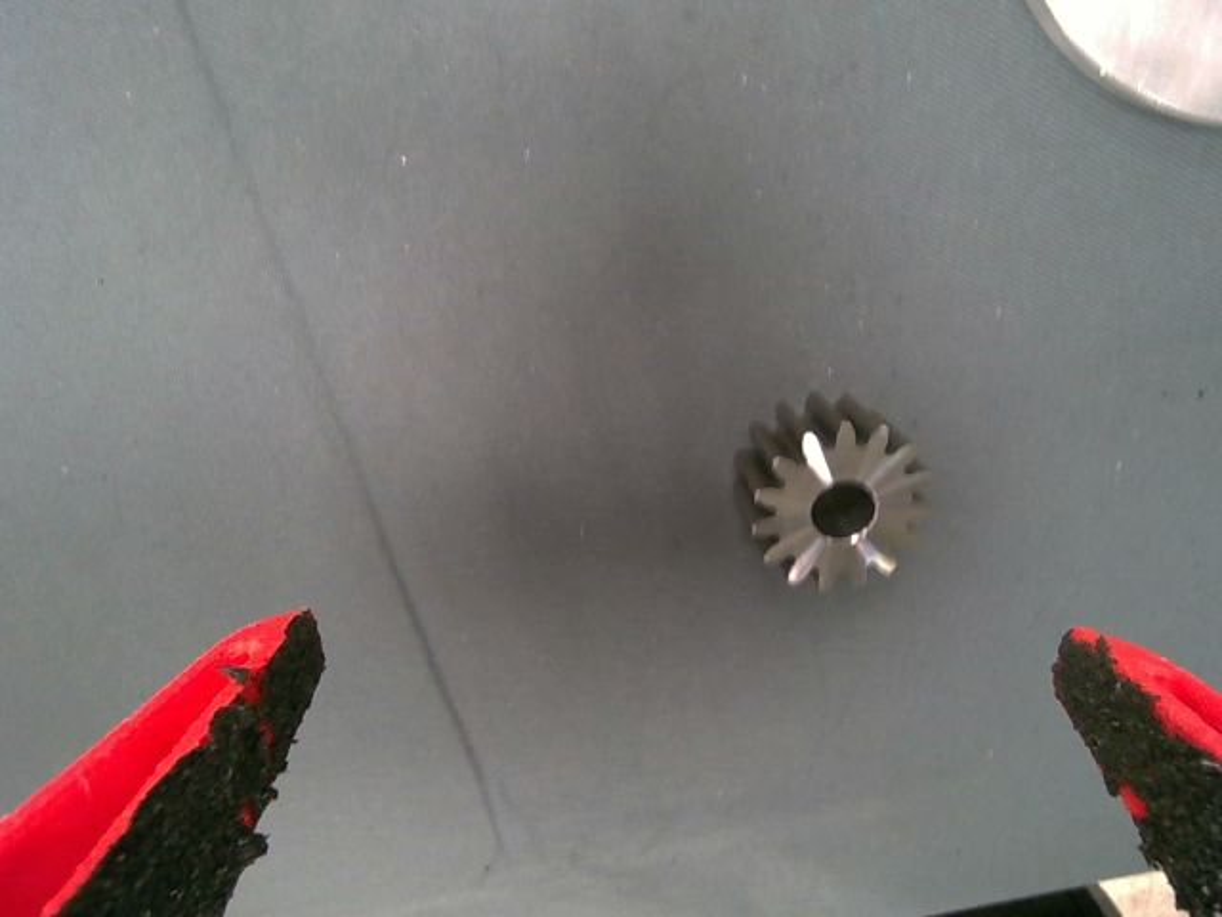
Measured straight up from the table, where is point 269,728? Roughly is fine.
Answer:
About 0.11 m.
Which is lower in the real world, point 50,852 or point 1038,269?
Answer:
Point 1038,269.
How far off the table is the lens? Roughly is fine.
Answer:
About 0.18 m.
